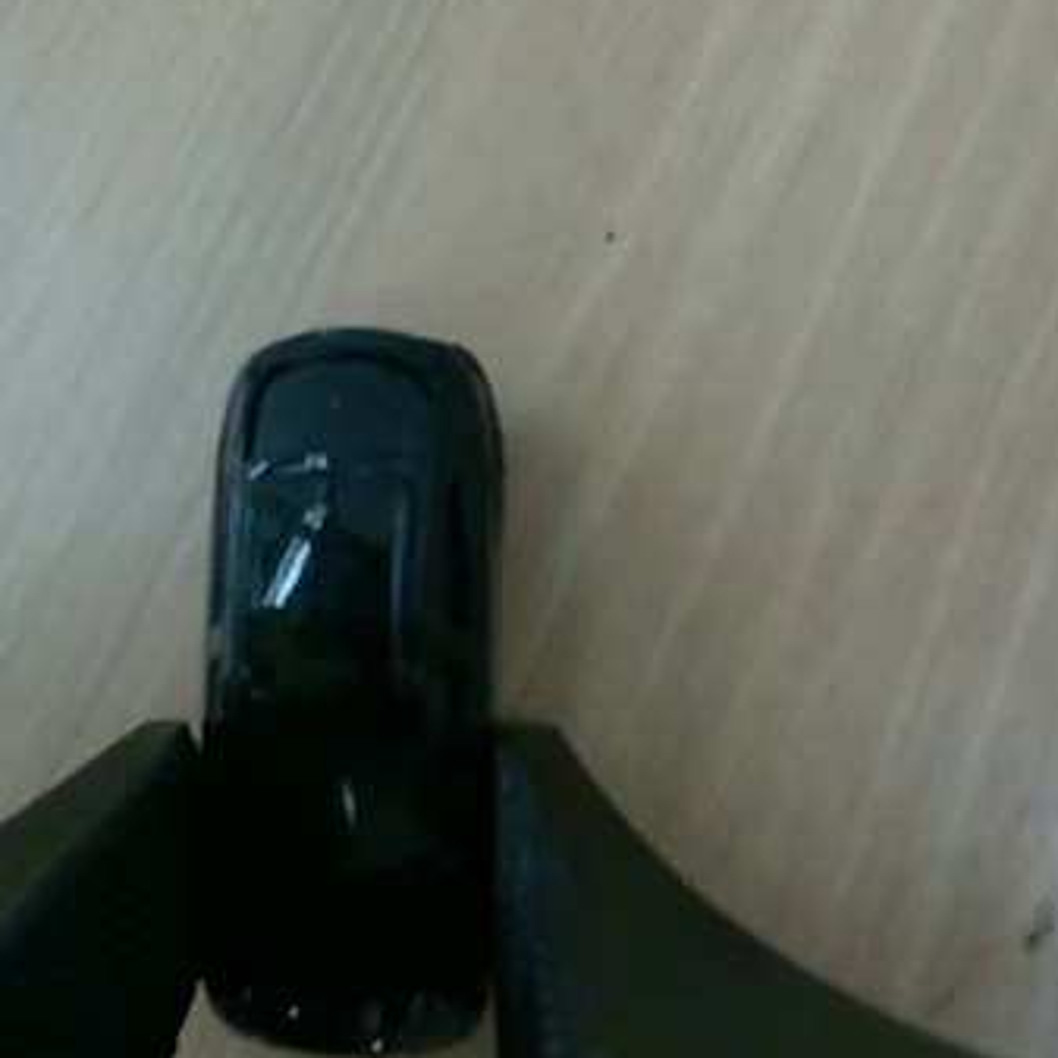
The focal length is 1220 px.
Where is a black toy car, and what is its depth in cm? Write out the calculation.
Location: (362, 450)
Endpoints: (340, 1049), (362, 330)
Span in the image = √((362 − 340)² + (1049 − 330)²) = 719 px
Real span ≈ 6.5 cm
Depth = focal length × real span ÷ span in the image = 1220 × 6.5 ÷ 719 = 11.0 cm
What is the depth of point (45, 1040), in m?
0.077
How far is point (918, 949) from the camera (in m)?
0.119
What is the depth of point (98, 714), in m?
0.133
